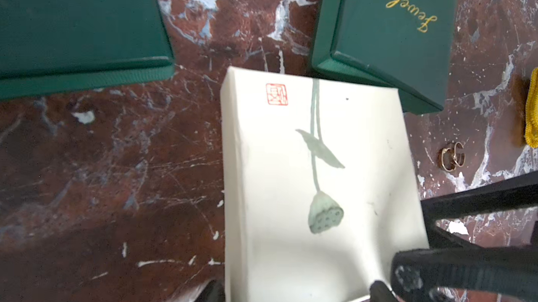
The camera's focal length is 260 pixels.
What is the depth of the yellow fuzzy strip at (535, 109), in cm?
25.7
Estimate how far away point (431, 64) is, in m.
0.150
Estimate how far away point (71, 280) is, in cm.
10.2
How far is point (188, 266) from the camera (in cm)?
12.2
